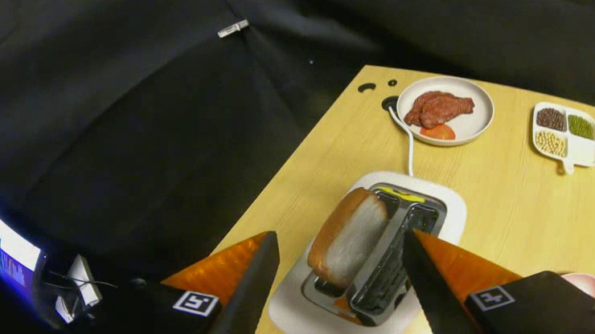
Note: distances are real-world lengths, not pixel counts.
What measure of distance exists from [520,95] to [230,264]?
64.7 cm

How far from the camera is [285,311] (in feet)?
0.677

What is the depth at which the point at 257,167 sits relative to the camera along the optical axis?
91.8cm

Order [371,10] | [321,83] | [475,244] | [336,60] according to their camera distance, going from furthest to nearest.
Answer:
[321,83]
[336,60]
[371,10]
[475,244]

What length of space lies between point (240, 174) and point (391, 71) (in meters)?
0.606

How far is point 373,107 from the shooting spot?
1.879 ft

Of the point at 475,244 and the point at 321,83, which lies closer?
the point at 475,244

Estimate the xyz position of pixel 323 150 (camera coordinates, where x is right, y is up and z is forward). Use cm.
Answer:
(5.3, 3.9, 54.0)

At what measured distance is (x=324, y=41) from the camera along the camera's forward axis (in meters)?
0.701

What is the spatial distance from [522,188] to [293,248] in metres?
0.395

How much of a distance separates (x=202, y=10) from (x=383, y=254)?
0.800 metres

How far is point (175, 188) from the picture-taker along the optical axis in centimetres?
73.7

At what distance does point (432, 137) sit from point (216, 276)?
18.06 inches

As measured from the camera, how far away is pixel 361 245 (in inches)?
8.13

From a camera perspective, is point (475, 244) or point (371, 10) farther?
point (371, 10)

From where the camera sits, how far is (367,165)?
0.473 m

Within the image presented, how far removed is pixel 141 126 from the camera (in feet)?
2.025

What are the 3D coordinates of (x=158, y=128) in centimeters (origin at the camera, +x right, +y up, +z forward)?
(-38.9, 10.6, 65.4)

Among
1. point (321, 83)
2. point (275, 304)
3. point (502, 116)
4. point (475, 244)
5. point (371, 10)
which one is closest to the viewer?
point (275, 304)

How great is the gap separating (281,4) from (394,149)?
582 millimetres

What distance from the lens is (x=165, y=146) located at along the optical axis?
68.3 cm

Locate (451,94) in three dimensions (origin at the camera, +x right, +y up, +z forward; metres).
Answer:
(0.327, 0.174, 0.474)

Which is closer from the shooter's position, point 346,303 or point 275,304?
point 346,303
